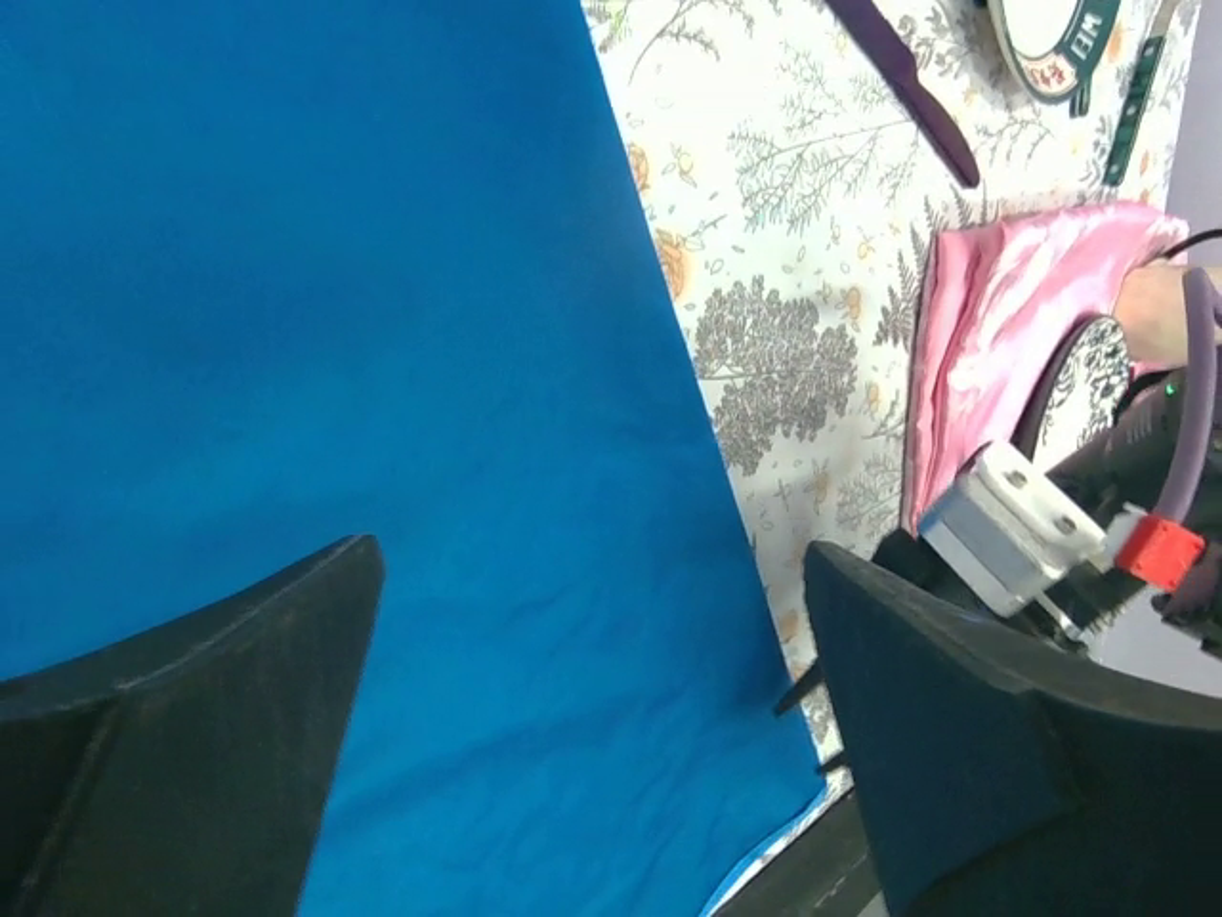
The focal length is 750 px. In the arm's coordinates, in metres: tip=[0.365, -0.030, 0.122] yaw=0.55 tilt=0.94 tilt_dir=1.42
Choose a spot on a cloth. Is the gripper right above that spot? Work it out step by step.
Cloth: pixel (329, 266)
Where the gripper would land: (366, 470)
Error right in the image ≈ -0.008 m
Error up in the image ≈ 0.059 m
Image right, in the arm's axes = (cos(yaw), sin(yaw)) = (cos(0.55), sin(0.55)) = (0.853, 0.523)
Image up, in the arm's axes = (-sin(yaw), cos(yaw)) = (-0.523, 0.853)
Move = error right * image right + error up * image up = -0.008 * (0.853, 0.523) + 0.059 * (-0.523, 0.853) = (-0.038, 0.046) m
Target = tip + move = (0.365, -0.030) + (-0.038, 0.046) = (0.327, 0.016) m
Distance to move = sqrt((-0.038)^2 + 0.046^2) = 0.060 m
Lined up (within 0.02 m)? 0.060 >= 0.02, so no
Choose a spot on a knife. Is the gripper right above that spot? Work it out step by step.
Knife: pixel (927, 115)
Where the gripper would land: (366, 470)
Error right in the image ≈ 0.310 m
Error up in the image ≈ 0.146 m
Image right, in the arm's axes = (cos(yaw), sin(yaw)) = (cos(0.55), sin(0.55)) = (0.853, 0.523)
Image up, in the arm's axes = (-sin(yaw), cos(yaw)) = (-0.523, 0.853)
Move = error right * image right + error up * image up = 0.310 * (0.853, 0.523) + 0.146 * (-0.523, 0.853) = (0.188, 0.287) m
Target = tip + move = (0.365, -0.030) + (0.188, 0.287) = (0.553, 0.257) m
Distance to move = sqrt(0.188^2 + 0.287^2) = 0.343 m
Lined up (within 0.02 m)? 0.343 >= 0.02, so no
